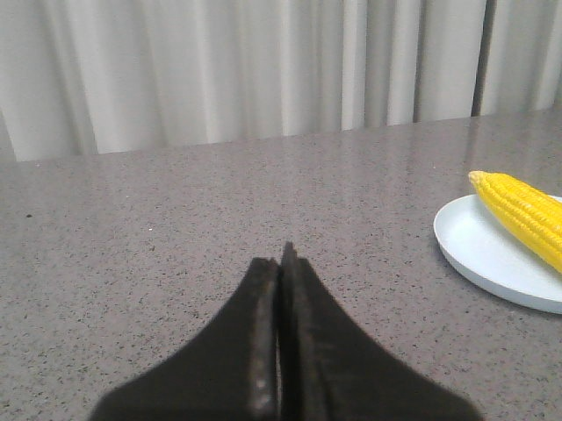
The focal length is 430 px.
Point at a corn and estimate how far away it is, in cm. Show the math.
Pixel: (529, 214)
Edges: (508, 230), (540, 191)
Span in pixels = √((540 − 508)² + (230 − 191)²) = 50 px
Actual span ≈ 4.8 cm
Distance from the camera = focal length × actual span / span in pixels = 430 × 4.8 / 50 = 41.3 cm
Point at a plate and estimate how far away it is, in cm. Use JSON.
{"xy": [486, 254], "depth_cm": 40.2}
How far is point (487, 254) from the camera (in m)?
0.402
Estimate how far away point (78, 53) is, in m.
0.659
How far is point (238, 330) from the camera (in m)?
0.080
